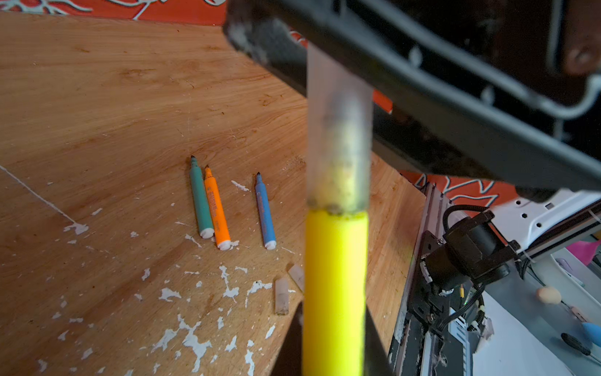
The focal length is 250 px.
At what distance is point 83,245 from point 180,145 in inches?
6.51

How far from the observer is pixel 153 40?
51.1 centimetres

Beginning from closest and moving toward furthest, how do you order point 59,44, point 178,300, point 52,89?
point 178,300 < point 52,89 < point 59,44

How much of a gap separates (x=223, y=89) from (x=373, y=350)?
0.526 metres

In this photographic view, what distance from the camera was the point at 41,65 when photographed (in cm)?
36.6

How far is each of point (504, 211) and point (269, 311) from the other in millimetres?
337

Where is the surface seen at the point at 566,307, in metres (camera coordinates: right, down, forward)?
(0.680, 0.286, 0.575)

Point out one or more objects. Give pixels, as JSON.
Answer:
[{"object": "slim yellow marker pen", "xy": [333, 285]}, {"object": "cloudy clear plastic cap", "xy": [340, 133]}]

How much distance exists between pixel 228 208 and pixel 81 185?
153 millimetres

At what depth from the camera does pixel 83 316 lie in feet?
0.766

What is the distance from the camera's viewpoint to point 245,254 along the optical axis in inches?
12.68

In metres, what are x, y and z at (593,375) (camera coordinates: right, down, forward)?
(0.599, 0.359, 0.462)

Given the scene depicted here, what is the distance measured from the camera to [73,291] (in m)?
0.240

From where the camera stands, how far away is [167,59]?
1.619ft

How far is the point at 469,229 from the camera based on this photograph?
34.4cm

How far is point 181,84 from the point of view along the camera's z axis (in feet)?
1.535

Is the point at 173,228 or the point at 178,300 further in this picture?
the point at 173,228

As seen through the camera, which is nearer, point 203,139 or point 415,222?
point 203,139
